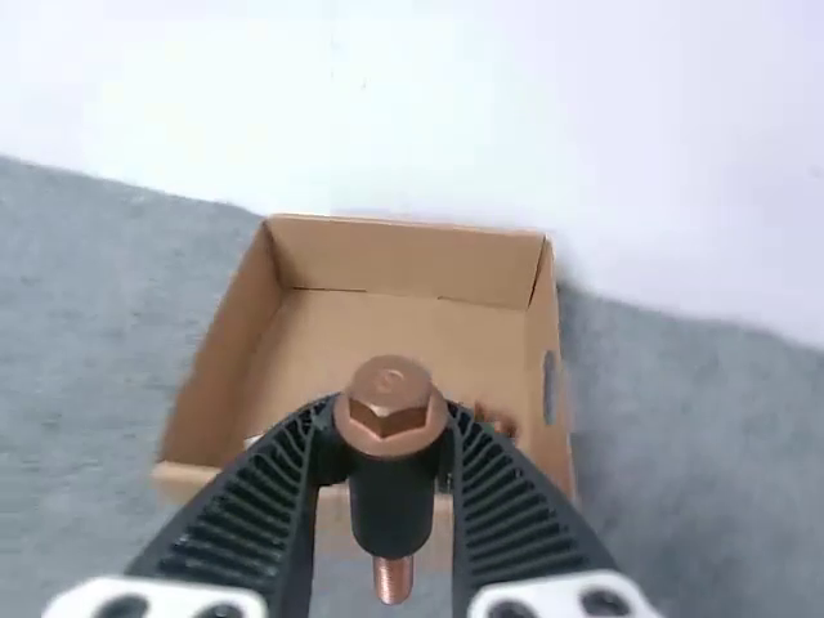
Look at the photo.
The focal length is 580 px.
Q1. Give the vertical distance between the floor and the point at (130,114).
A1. 6.9 centimetres

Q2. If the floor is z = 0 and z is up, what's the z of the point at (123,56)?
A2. 11.8 centimetres

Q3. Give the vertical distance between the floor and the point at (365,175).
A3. 6.0 centimetres

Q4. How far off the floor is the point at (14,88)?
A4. 7.1 centimetres

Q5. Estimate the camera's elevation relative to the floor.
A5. 31.1 centimetres

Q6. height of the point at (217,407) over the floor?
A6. 2.1 centimetres

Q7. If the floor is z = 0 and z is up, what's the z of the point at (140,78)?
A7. 10.2 centimetres

